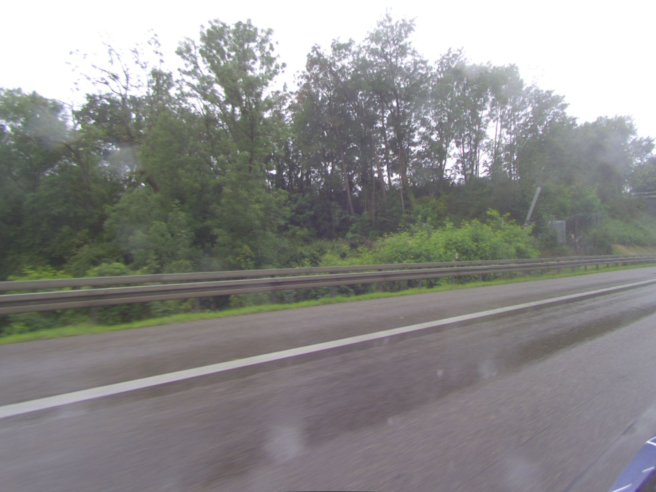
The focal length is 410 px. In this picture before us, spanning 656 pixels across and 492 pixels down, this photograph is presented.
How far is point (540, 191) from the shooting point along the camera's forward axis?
3702cm

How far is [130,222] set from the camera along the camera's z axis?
2494 cm

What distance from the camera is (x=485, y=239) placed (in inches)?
879

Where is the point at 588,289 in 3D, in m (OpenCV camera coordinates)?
(8.81, 1.42, 13.66)

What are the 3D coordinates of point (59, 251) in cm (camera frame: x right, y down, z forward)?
(-2544, 50, 3894)

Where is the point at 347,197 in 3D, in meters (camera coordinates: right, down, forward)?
(2.49, -5.86, 50.35)

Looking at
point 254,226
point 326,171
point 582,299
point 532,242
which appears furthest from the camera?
point 326,171

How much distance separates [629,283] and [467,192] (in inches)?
1291

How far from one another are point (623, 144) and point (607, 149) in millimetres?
3436

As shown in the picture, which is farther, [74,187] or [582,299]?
[74,187]

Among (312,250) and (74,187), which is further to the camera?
(74,187)

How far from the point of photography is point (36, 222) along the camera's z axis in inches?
1575

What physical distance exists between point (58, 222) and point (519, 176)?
160 feet

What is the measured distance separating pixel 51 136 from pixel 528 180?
44.6 meters

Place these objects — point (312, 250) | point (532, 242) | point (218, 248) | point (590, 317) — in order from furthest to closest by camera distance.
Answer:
point (312, 250), point (532, 242), point (218, 248), point (590, 317)

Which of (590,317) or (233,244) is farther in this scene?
(233,244)

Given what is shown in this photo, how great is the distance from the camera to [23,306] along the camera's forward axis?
22.5ft

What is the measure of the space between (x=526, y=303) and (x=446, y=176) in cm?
4101

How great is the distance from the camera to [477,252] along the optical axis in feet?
71.3

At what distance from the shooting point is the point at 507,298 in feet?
37.2

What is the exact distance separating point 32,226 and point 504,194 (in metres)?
47.4

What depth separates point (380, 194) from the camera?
47844 millimetres

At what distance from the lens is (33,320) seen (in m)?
11.3
